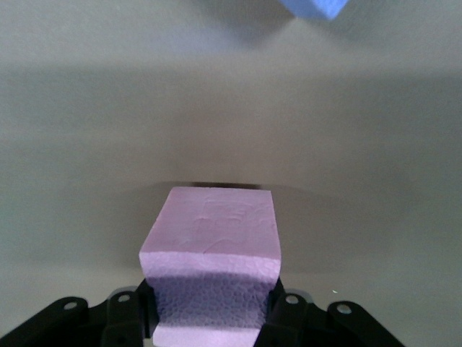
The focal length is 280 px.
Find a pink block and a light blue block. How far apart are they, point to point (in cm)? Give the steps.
Pink block: pixel (211, 251), depth ≈ 11.6 cm
Light blue block: pixel (326, 14), depth ≈ 8.5 cm
Difference across the image ≈ 8.9 cm
Depth difference = 11.6 - 8.5 = 3.1 cm
Total distance = √(difference across the image² + depth difference²) = √(8.9² + 3.1²) = 9.4 cm
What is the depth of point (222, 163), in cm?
17.4
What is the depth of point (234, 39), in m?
0.140
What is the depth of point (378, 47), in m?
0.140
